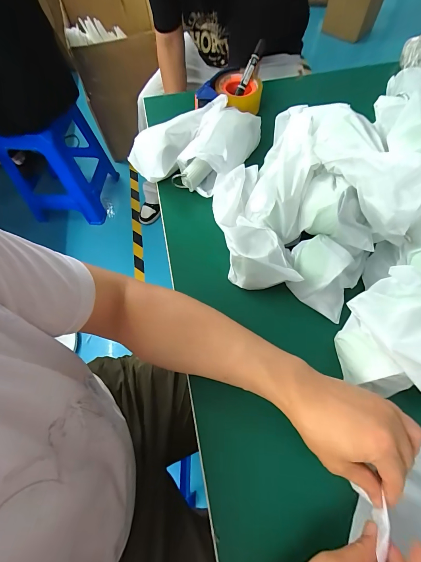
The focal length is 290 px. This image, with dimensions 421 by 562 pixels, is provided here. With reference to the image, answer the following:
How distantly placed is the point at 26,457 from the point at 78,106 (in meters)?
1.503

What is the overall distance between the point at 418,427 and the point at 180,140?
1.735 feet

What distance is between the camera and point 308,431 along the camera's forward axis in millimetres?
278

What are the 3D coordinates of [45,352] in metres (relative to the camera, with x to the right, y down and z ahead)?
(-0.173, 0.075, 0.299)

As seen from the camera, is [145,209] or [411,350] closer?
[411,350]

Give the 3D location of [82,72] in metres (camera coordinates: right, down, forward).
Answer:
(-0.579, -0.937, 1.286)

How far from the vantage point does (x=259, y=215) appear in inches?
16.08

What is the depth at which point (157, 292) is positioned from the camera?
37.1 cm

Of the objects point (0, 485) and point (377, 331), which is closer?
point (0, 485)

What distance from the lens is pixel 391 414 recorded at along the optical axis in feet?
0.872

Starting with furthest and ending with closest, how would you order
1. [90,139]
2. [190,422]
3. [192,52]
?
[90,139], [192,52], [190,422]

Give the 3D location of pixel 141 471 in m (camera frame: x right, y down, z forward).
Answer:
(-0.114, 0.318, 0.476)

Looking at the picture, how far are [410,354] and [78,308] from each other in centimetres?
35.2

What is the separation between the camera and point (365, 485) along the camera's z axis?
0.910ft

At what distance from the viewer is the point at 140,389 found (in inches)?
19.86

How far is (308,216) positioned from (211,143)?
0.640 ft

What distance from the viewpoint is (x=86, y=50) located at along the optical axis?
1.269 meters

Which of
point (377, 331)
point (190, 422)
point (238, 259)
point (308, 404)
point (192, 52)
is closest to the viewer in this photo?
point (308, 404)

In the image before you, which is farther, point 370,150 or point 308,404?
point 370,150

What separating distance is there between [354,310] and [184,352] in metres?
0.212

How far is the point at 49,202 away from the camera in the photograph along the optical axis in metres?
1.383

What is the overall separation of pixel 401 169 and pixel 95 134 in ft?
4.907

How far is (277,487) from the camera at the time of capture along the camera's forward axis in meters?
0.321
